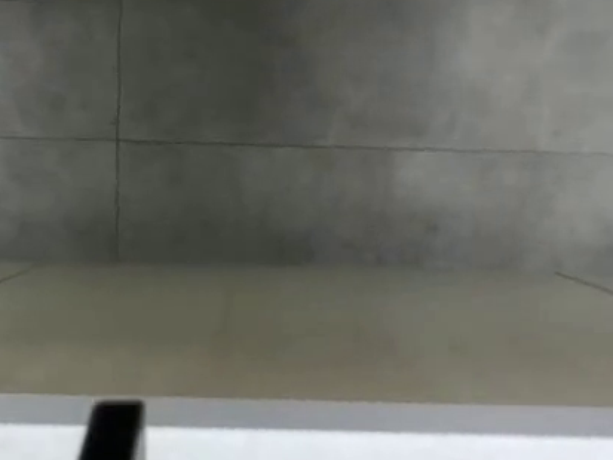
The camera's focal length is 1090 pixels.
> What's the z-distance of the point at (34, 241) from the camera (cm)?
120.8 centimeters
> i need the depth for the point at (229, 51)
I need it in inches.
47.6 inches
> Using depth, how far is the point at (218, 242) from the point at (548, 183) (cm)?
36.8 centimeters
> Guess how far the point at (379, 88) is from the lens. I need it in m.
1.215 meters
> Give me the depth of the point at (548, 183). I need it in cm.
122.2 centimeters
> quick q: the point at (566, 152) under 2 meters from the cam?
yes
